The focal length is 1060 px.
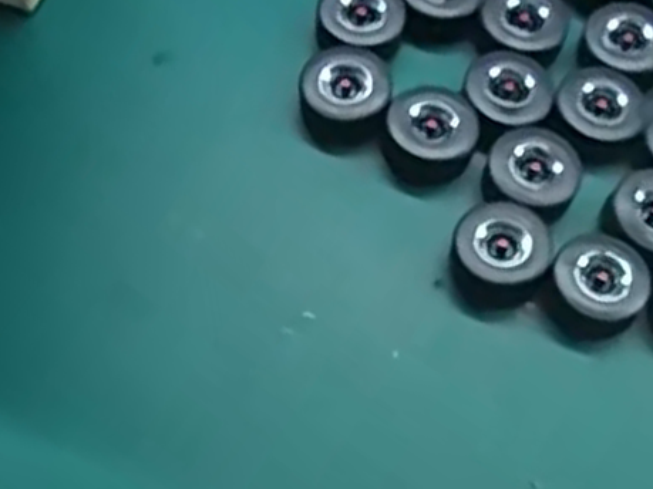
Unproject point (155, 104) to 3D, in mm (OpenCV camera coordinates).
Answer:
(-70, -58, 440)

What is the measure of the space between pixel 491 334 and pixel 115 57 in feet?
0.634

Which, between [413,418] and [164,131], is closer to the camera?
[413,418]

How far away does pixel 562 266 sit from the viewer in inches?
15.65

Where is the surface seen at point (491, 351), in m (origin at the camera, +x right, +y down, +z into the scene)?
(0.063, 0.041, 0.400)

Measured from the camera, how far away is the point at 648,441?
40.4cm

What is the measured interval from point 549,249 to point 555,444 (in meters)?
0.074

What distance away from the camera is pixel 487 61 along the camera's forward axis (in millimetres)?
442

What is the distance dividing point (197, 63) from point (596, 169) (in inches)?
6.73

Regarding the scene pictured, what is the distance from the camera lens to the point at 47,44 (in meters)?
0.451

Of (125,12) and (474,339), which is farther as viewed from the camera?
(125,12)

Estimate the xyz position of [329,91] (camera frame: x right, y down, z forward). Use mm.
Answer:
(1, -62, 431)

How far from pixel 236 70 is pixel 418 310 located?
0.431 ft

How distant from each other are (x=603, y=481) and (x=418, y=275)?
10.6cm

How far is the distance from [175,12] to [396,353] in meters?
0.177

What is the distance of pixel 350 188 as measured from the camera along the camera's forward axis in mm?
431

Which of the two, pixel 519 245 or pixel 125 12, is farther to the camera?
pixel 125 12

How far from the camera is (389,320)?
0.401 m

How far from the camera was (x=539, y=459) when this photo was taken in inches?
15.56

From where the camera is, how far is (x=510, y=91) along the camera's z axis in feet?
1.428

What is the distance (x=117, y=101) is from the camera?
1.446ft
